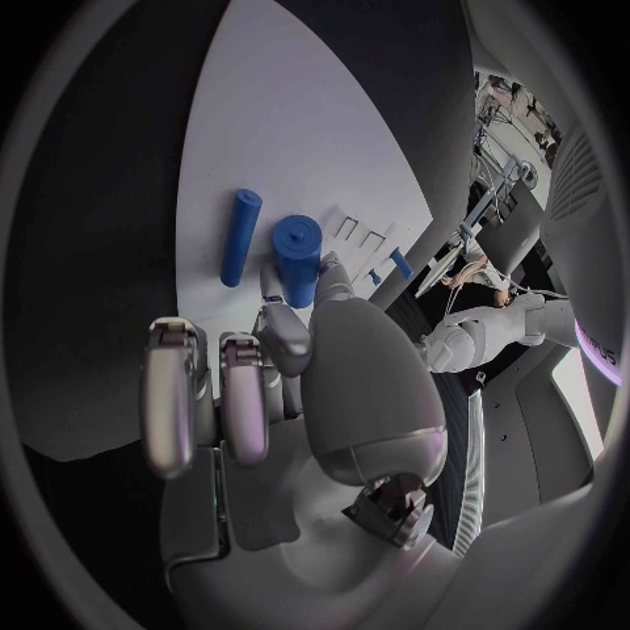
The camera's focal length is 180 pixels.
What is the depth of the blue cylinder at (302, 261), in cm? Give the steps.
True size ~ 2.8 cm
Edges: (276, 261), (319, 261)
Size in pixels = 319 - 276 = 43 px
Distance from the camera = focal length * true size / size in pixels = 180 * 2.8 / 43 = 11.7 cm
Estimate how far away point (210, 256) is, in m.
0.102
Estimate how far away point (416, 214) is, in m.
0.230
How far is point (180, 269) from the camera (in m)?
0.093
